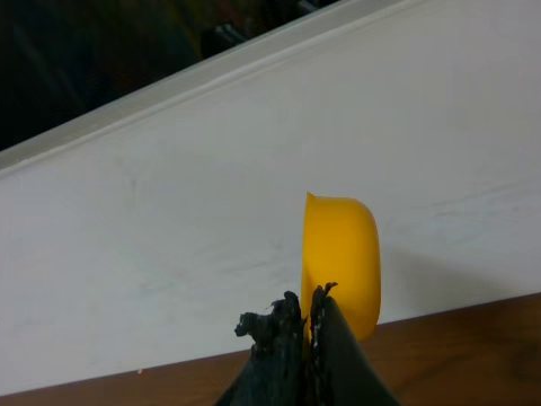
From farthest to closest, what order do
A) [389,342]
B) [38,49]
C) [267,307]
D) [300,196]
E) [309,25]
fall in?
[38,49] → [267,307] → [389,342] → [300,196] → [309,25]

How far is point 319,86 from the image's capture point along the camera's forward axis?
13.88 inches

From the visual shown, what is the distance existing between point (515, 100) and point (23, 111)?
1510 mm

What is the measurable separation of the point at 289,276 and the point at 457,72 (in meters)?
0.294

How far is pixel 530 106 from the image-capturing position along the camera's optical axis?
325 millimetres

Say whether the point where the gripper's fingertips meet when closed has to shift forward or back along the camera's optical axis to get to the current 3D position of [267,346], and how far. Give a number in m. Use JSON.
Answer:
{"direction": "back", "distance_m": 0.018}

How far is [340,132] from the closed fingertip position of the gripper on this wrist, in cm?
30.0

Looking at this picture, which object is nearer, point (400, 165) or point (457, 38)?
point (457, 38)

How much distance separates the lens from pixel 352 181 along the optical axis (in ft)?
1.277

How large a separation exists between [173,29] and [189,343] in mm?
1173

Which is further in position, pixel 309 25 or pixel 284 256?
pixel 284 256

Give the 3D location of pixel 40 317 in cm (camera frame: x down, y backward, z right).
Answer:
(17.2, -57.4, -34.5)

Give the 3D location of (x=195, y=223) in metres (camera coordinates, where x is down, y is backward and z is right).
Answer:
(0.025, -0.449, -0.089)

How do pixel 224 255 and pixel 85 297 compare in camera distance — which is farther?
pixel 85 297

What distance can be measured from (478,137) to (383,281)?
7.86 inches

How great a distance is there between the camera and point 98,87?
1454mm

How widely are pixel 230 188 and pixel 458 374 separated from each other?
12.59 inches

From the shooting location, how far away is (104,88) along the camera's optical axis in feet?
4.798

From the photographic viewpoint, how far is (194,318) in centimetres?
52.3

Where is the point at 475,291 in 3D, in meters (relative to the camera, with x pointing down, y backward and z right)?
(0.108, -0.427, 0.250)

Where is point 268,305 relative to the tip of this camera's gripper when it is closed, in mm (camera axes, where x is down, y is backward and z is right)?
(101, -392, -9)

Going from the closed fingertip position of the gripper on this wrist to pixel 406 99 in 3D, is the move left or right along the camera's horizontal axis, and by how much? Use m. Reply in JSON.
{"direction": "right", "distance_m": 0.124}

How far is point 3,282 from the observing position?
1.812 ft

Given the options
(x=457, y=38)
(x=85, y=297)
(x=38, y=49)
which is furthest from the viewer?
(x=38, y=49)

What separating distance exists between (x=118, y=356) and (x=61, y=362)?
108mm

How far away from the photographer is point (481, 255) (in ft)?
1.323

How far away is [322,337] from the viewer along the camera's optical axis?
0.251 feet
